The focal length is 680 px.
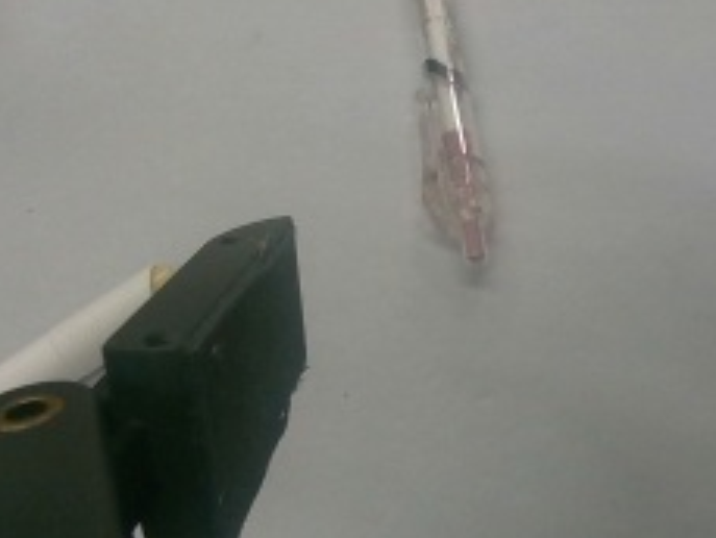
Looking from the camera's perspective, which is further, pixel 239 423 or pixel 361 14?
pixel 361 14

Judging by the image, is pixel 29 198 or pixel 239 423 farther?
pixel 29 198

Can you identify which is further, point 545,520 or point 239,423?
point 545,520

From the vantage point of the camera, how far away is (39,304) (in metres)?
0.180

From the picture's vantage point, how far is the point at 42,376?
0.161 meters

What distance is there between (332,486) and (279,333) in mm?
53

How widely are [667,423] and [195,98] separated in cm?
15.9

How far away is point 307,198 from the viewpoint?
18.0 centimetres

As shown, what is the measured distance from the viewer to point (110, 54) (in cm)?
23.1

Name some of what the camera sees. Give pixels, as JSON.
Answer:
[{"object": "clear pen", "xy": [445, 126]}]

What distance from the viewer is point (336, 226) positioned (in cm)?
17.2

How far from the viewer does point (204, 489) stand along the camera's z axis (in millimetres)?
76

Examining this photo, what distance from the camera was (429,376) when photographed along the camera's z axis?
14.4 centimetres

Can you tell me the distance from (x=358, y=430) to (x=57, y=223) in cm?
10.4

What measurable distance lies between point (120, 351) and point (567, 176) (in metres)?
0.122

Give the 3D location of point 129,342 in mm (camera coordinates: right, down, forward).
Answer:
(-23, 8, 75)

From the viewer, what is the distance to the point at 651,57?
0.180m

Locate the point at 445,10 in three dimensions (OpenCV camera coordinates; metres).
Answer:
(0.027, -0.078, 0.203)
